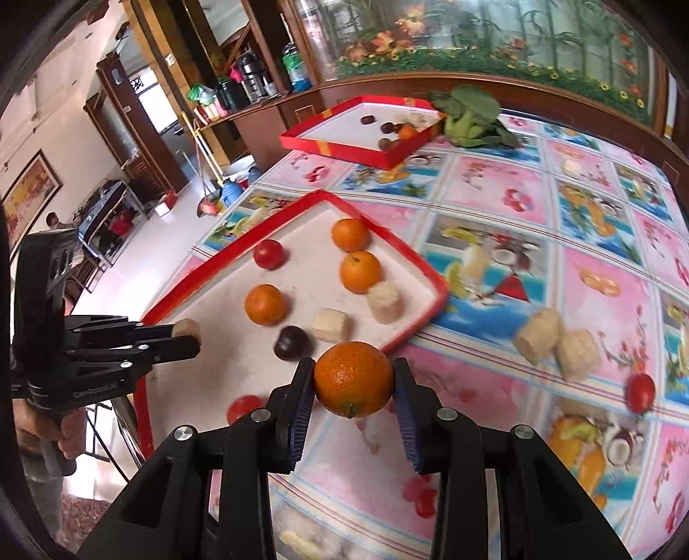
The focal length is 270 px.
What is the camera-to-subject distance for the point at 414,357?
0.617 ft

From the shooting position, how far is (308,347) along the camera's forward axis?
0.21 m

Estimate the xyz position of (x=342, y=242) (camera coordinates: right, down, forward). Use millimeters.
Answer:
(-8, -50, 242)

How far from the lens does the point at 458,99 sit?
28.8cm

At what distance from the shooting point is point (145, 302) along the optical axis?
1626 millimetres

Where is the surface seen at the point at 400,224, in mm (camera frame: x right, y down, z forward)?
(51, -76, 268)

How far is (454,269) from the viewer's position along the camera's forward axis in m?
0.22

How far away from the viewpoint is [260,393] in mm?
196

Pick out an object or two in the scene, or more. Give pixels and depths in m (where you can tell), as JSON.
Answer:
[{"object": "bench", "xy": [560, 223], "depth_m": 0.218}, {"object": "tomato", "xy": [640, 391]}]

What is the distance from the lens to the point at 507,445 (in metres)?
0.06

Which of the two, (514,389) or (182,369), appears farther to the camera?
(182,369)

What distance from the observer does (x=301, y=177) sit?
385 millimetres

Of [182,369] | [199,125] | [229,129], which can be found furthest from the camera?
[229,129]

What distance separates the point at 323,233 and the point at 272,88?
1550mm

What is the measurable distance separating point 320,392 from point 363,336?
103 mm

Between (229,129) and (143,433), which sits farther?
(229,129)

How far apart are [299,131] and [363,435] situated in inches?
21.32

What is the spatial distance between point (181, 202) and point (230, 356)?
3228 millimetres
